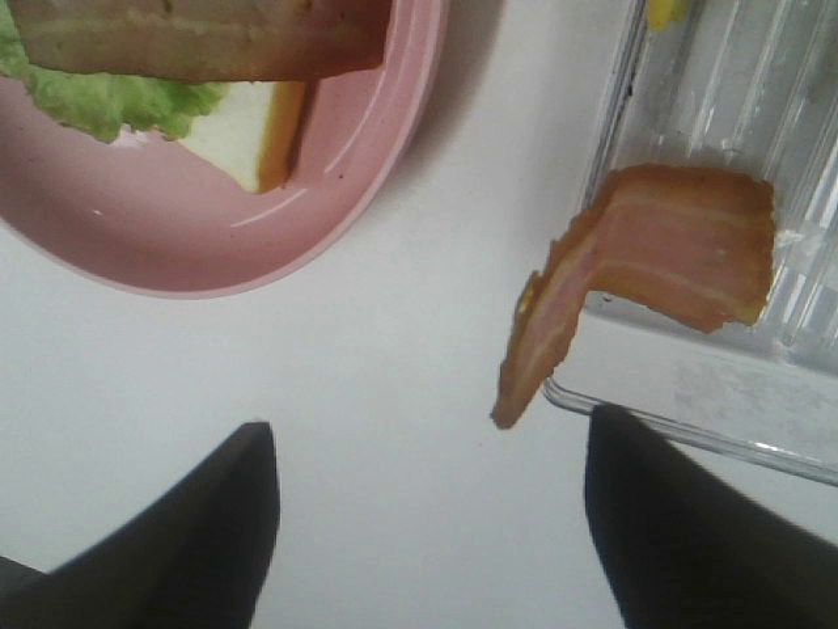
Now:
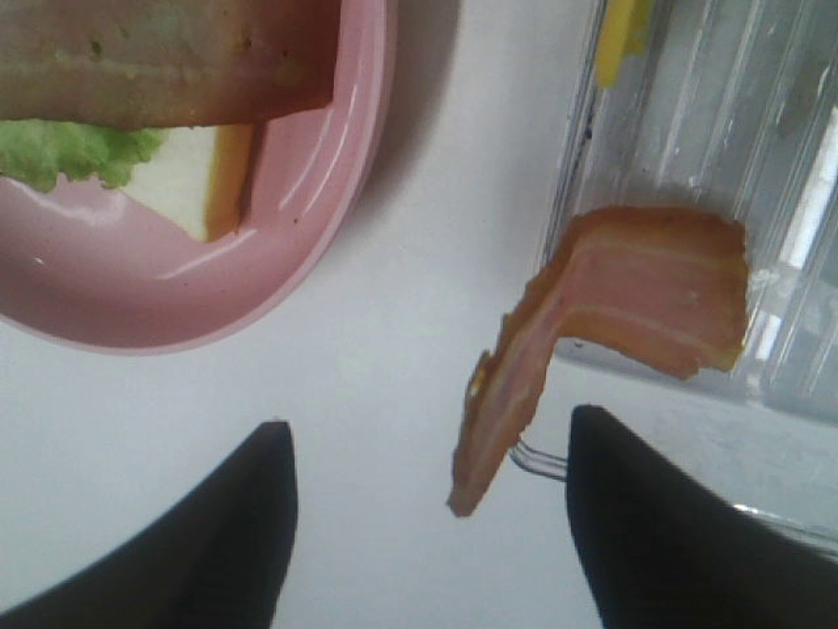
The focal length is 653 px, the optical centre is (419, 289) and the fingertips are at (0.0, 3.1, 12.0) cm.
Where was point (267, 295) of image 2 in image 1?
[309, 246]
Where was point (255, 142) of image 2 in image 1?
[307, 101]
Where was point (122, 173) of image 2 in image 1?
[182, 126]
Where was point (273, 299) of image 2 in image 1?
[315, 249]
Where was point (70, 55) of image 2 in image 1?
[142, 13]
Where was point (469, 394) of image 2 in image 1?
[518, 311]
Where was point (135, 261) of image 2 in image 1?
[187, 210]
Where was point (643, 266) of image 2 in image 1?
[674, 222]
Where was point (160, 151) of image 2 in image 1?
[219, 105]
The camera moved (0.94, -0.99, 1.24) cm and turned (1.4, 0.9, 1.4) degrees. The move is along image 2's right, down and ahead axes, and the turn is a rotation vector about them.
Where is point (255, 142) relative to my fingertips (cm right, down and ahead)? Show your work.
Same point in image 1: (307, 101)
Lens distortion: small
With the camera's turn undone = (307, 101) rotated by (-1.4, -0.9, -1.4) degrees = (293, 121)
Parallax in x = 293 − 255 = 38 px
Pixels from centre = 293 − 419 = -126 px
Depth = (focal length × move right − pixels from centre × move ahead) ÷ parallax = (653 × 0.94 − (-126) × 1.24) ÷ 38 = (613.82 − (-156.24)) ÷ 38 = 770.06 ÷ 38 = 20.3 cm
Right of the camera = (x − centre x) × depth ÷ focal length = (255 − 419) × 20.3 ÷ 653 = -5.1 cm
Down from the camera = (y − centre y) × depth ÷ focal length = (142 − 289) × 20.3 ÷ 653 = -4.6 cm
From the fingertips = (right, down, depth) − fingertips = (-5.1, -4.6, 20.3) − (0.0, 3.1, 12.0) = (-5.1, -7.7, 8.3) cm
Between the fingers? no
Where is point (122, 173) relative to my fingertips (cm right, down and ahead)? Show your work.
Same point in image 1: (182, 126)
Lens distortion: small
With the camera's turn undone = (182, 126) rotated by (-1.4, -0.9, -1.4) degrees = (168, 148)
Parallax in x = 168 − 122 = 46 px
Pixels from centre = 168 − 419 = -251 px
Depth = (focal length × move right − pixels from centre × move ahead) ÷ parallax = (653 × 0.94 − (-251) × 1.24) ÷ 46 = (613.82 − (-311.24)) ÷ 46 = 925.06 ÷ 46 = 20.1 cm
Right of the camera ≈ -9.0 cm
Down from the camera ≈ -3.5 cm
From the fingertips = (right, down, depth) − fingertips = (-9.0, -3.5, 20.1) − (0.0, 3.1, 12.0) = (-9.0, -6.6, 8.1) cm
Between the fingers? no
